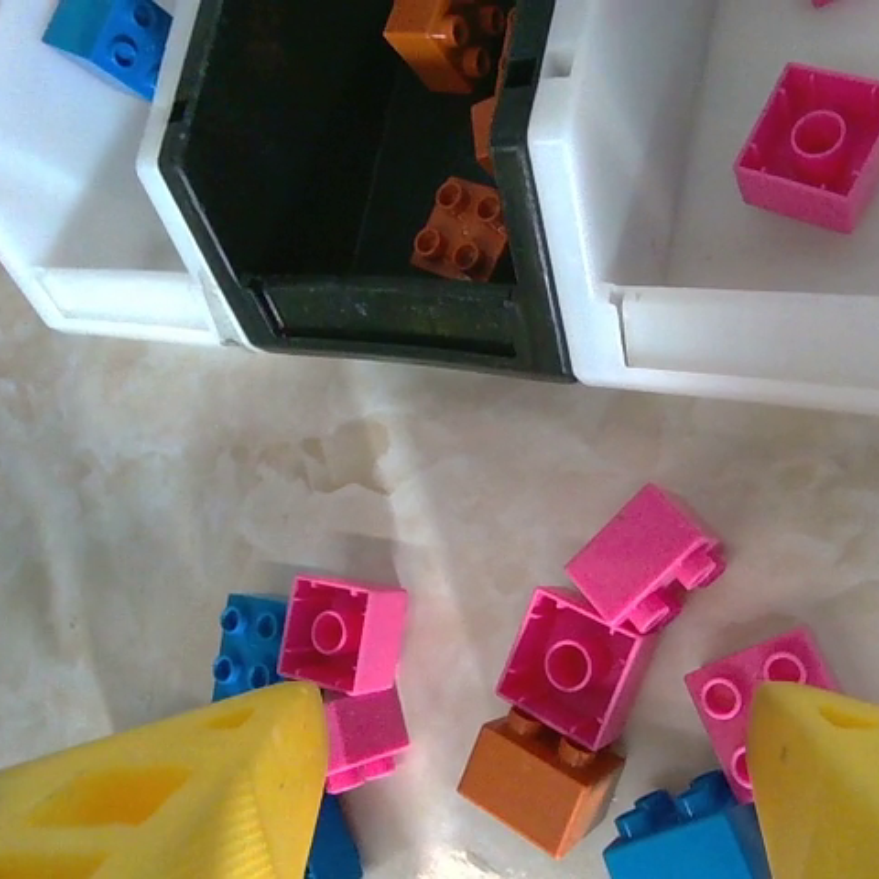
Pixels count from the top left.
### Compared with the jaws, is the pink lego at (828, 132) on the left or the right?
The pink lego at (828, 132)? right.

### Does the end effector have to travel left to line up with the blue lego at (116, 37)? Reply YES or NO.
YES.

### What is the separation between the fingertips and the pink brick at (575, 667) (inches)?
Something like 3.9 in.

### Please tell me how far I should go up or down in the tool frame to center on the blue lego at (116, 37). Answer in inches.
The up/down move of the end effector in its own frame that lines it up with the blue lego at (116, 37) is 3.7 in up.

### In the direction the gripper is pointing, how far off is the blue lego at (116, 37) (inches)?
That'd be 9.2 in.

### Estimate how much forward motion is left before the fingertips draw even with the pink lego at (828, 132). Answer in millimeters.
Approx. 131 mm.

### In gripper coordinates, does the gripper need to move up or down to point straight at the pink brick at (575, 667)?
In the gripper's own frame, the vertical direction toward the pink brick at (575, 667) is down.

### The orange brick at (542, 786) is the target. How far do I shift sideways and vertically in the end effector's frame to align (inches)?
It's 0.1 in to the right and 3.1 in down in the gripper's frame.

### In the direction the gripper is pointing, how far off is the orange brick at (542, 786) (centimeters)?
Estimated 5.3 cm.

